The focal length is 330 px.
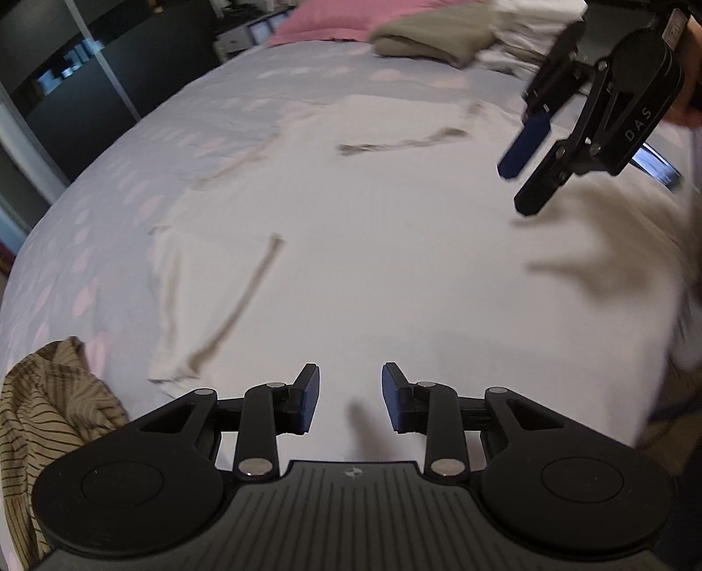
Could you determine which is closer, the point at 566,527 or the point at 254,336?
the point at 566,527

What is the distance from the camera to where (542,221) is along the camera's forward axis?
9.92 inches

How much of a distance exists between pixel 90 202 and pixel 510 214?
39.01 inches

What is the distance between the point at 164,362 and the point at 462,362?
0.262 meters

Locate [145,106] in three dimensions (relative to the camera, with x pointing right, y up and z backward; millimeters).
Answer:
(-1446, 1325, -1664)

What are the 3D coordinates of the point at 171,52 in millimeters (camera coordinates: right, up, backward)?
(-1262, 1682, -1539)

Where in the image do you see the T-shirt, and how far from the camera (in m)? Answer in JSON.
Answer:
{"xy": [374, 264], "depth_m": 0.272}

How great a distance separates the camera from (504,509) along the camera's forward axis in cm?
4.5

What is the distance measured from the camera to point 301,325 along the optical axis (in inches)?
10.13

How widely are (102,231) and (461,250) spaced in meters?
0.655

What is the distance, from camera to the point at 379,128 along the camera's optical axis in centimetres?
40.2

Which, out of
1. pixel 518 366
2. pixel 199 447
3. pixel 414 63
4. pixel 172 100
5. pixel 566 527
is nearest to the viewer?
pixel 566 527

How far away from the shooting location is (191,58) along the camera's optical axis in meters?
1.652

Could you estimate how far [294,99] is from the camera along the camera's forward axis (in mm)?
569

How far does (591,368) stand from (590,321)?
0.036 metres

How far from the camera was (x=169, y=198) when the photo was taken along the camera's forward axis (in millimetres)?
468

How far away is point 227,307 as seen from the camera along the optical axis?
0.289m
